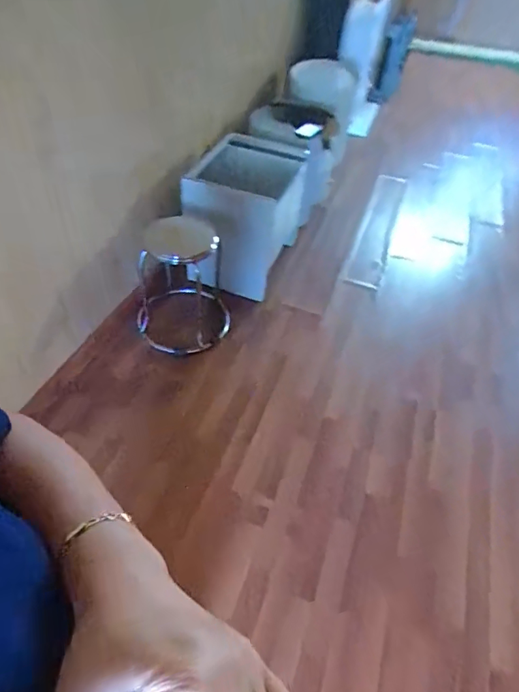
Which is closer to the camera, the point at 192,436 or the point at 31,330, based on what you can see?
the point at 31,330

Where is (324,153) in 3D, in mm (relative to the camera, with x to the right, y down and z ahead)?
(336, -1010, 2356)

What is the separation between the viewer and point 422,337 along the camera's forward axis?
6.735 feet

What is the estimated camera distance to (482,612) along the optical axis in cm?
128.8

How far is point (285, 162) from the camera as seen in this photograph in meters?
1.956

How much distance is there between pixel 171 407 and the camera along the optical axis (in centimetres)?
170.0

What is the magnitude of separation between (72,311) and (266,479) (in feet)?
2.866

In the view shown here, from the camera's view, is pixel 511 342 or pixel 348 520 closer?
pixel 348 520

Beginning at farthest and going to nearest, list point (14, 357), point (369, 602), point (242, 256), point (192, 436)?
point (242, 256), point (192, 436), point (369, 602), point (14, 357)

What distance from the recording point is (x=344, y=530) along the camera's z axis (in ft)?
4.301

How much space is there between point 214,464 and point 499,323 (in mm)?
1412

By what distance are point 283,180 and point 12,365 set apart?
140.4 centimetres

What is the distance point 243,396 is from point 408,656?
0.888 meters

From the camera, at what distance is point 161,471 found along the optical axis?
1521mm

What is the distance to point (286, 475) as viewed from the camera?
1.417 m

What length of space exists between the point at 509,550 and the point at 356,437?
0.544 m

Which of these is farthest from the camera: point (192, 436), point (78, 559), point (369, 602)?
point (192, 436)

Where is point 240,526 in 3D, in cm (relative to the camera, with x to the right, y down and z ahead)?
(-5.6, 52.2, 132.9)

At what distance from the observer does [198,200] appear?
5.529ft

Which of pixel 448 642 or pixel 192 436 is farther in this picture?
pixel 192 436

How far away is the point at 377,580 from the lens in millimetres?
1302

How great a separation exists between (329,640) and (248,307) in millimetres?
1191

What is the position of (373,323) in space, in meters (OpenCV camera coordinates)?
(0.521, -0.104, 2.084)
